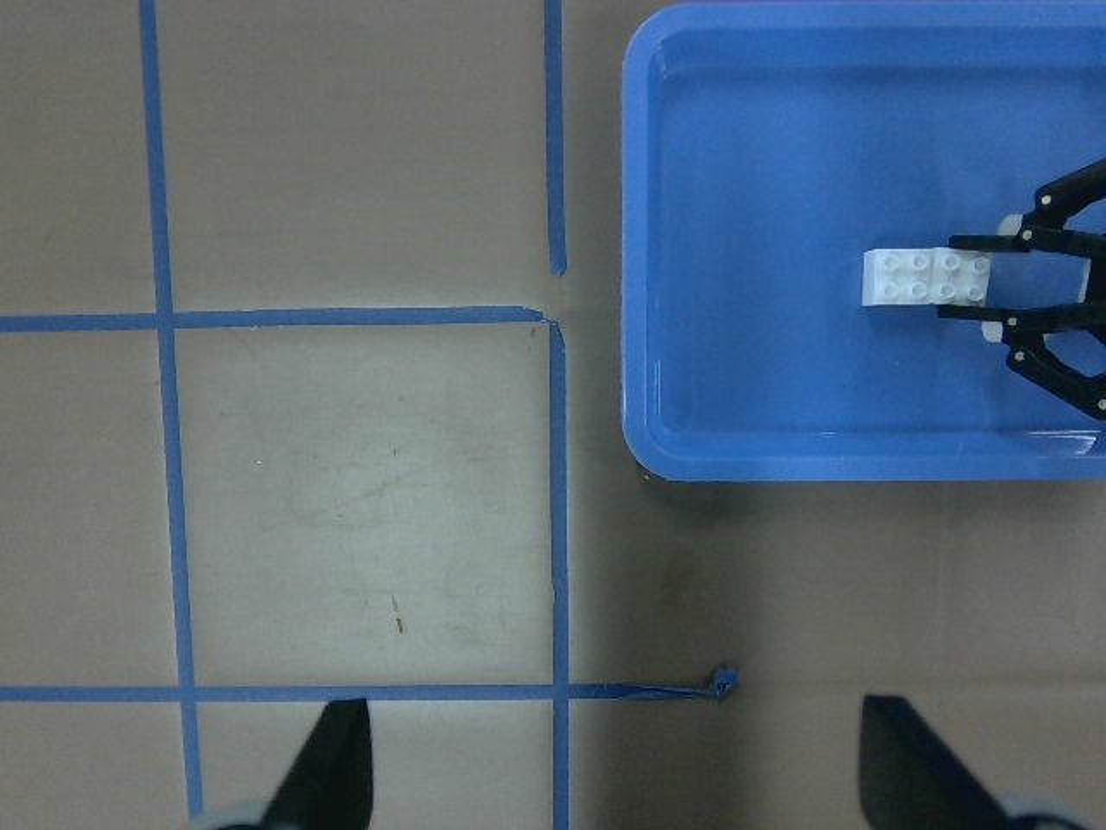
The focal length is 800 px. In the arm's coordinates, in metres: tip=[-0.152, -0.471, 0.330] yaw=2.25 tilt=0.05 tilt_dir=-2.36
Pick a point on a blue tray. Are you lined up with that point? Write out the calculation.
Blue tray: pixel (800, 137)
Going straight down, the gripper lands at: (585, 478)
Error right in the image ≈ 0.131 m
Error up in the image ≈ 0.201 m
Image right, in the arm's axes = (cos(yaw), sin(yaw)) = (cos(2.25), sin(2.25)) = (-0.628, 0.778)
Image up, in the arm's axes = (-sin(yaw), cos(yaw)) = (-0.778, -0.628)
Move = error right × image right + error up × image up = 0.131 × (-0.628, 0.778) + 0.201 × (-0.778, -0.628) = (-0.239, -0.024) m
Goal = tip + move = (-0.152, -0.471) + (-0.239, -0.024) = (-0.391, -0.495) m
Length of the move = √((-0.239)² + (-0.024)²) = 0.240 m
Lined up (within 0.02 m)? 0.240 ≥ 0.02, so no
